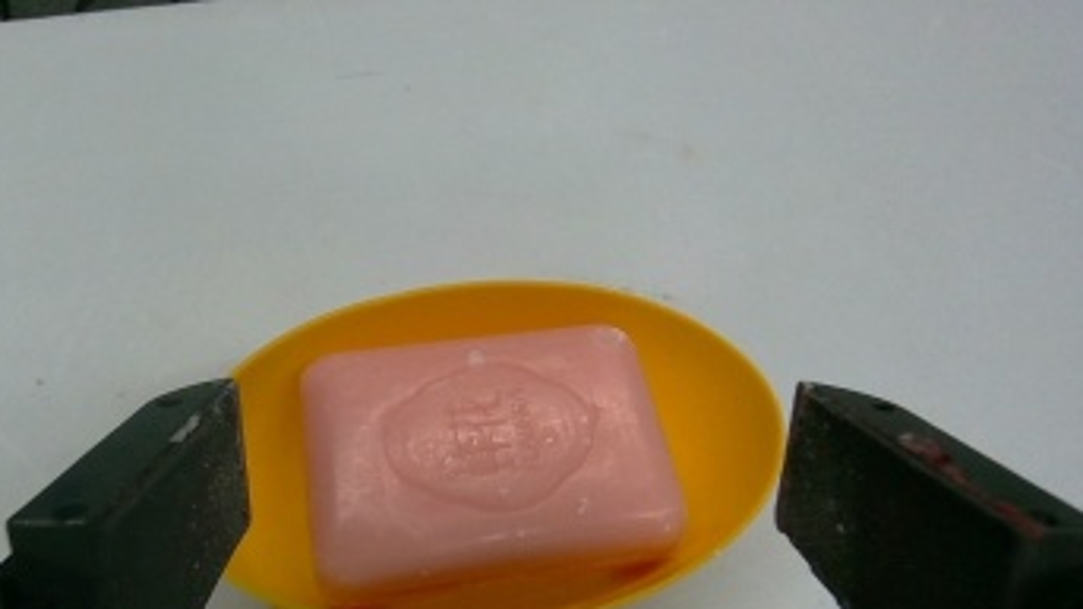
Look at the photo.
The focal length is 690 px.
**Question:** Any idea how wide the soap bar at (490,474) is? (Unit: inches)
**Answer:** About 2.0 inches.

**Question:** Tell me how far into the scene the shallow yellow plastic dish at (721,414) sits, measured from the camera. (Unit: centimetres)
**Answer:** I'd say 15.8 centimetres.

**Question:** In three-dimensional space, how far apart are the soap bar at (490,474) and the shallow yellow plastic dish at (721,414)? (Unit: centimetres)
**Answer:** It's about 5.9 centimetres.

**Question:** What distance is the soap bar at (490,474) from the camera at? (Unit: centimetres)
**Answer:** Somewhere near 13.8 centimetres.

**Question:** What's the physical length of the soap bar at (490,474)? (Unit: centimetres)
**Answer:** I make the soap bar at (490,474) about 7.4 centimetres.

